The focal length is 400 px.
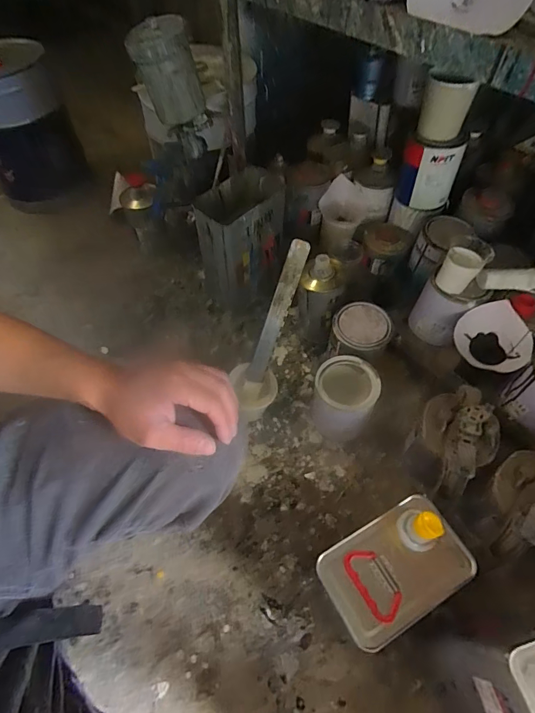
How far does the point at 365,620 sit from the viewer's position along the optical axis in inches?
18.36

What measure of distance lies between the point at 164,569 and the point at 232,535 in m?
0.120

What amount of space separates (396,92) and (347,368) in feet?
1.896

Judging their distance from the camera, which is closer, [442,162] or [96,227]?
[442,162]

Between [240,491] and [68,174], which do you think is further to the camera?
[68,174]

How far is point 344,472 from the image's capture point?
2.354ft

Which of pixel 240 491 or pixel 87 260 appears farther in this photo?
pixel 87 260

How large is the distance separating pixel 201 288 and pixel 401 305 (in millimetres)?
462

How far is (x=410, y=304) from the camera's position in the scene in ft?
2.735

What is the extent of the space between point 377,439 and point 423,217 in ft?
1.543

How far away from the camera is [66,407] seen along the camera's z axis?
1.306 feet

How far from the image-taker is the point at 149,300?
0.919 m

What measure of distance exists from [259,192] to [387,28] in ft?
1.345

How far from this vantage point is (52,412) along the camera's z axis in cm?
40.3

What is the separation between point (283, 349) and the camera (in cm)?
85.8

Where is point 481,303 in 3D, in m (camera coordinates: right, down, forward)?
(0.369, -0.093, 0.697)

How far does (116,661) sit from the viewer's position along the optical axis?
57.1 centimetres

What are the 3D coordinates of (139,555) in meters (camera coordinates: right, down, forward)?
(-0.212, 0.327, 0.645)

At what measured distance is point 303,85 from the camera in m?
1.105

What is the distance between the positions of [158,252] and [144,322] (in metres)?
0.224

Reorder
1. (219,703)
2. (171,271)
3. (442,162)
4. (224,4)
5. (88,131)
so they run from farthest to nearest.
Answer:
(88,131) > (171,271) > (442,162) > (224,4) > (219,703)

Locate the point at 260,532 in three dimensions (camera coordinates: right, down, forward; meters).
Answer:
(-0.013, 0.293, 0.661)

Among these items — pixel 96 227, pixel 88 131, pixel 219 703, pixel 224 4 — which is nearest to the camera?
pixel 219 703
